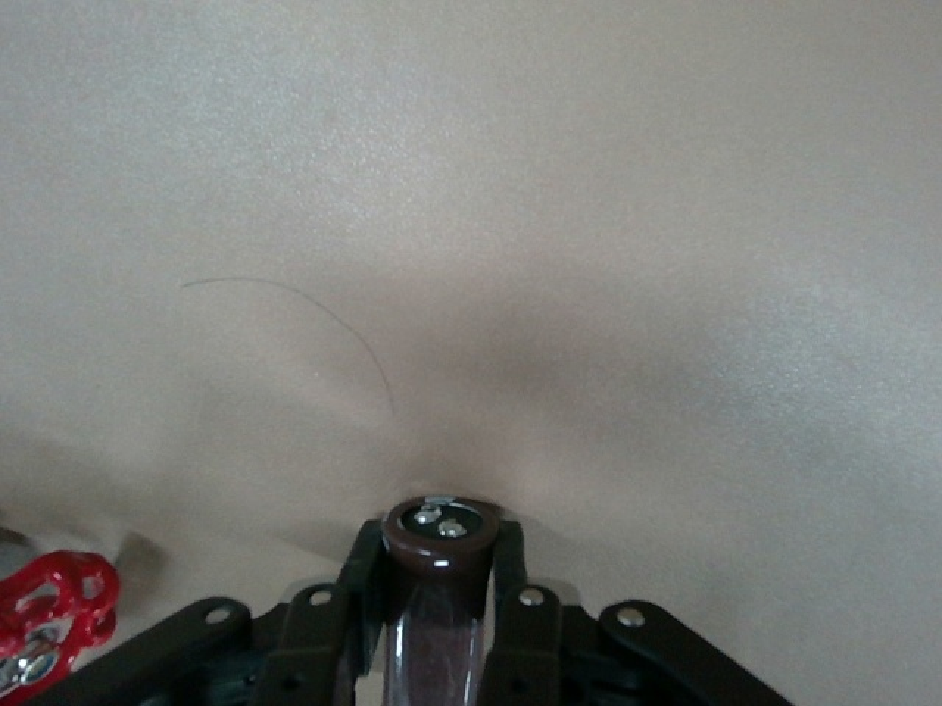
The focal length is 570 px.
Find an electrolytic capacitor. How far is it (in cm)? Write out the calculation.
Location: (440, 589)
Edge pixels: (387, 600), (484, 600)
Size in pixels = 484 - 387 = 97 px
Physical size ≈ 2.4 cm
Distance = focal length * physical size / size in pixels = 570 * 2.4 / 97 = 14.1 cm
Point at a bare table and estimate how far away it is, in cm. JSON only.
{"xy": [589, 221], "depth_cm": 14.6}
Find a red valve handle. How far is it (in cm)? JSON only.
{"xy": [52, 625], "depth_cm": 13.9}
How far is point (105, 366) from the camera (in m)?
0.155
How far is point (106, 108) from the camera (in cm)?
14.2
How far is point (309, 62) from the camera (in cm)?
14.0
